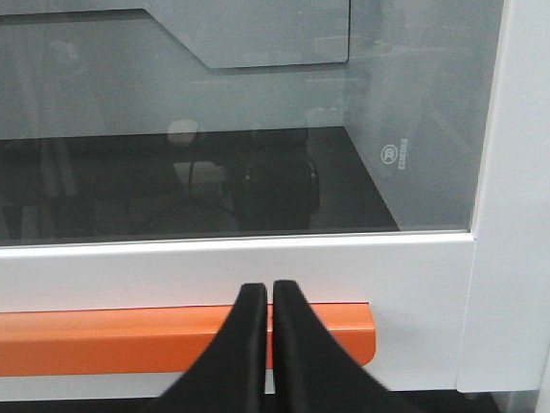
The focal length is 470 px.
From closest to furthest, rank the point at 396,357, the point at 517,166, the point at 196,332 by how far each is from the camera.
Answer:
the point at 517,166
the point at 196,332
the point at 396,357

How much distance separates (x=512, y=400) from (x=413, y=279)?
0.367ft

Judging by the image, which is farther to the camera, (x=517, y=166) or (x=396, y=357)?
(x=396, y=357)

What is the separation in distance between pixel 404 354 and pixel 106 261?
17.3cm

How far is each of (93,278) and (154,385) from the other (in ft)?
0.237

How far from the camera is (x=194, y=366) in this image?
8.0 centimetres

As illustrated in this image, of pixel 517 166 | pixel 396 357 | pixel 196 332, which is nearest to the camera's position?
pixel 517 166

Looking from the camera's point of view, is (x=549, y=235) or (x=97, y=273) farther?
(x=97, y=273)

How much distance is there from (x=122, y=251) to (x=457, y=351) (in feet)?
0.625

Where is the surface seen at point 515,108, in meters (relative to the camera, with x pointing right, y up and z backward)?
(0.104, 0.043, -0.209)

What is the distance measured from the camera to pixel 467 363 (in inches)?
10.65

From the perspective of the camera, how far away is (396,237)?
0.807 feet

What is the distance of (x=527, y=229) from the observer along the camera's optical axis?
0.232 metres

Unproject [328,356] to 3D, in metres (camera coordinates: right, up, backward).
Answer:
(0.009, -0.026, -0.084)

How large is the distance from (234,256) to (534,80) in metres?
0.162

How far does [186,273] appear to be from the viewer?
0.257m

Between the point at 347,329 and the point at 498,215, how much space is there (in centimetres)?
9.2

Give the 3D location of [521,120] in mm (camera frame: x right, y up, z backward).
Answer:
(108, 38, -211)

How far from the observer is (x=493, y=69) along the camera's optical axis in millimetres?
203

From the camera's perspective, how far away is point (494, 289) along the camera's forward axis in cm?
24.8

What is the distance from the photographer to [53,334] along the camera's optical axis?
0.250m

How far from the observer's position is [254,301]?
106 mm
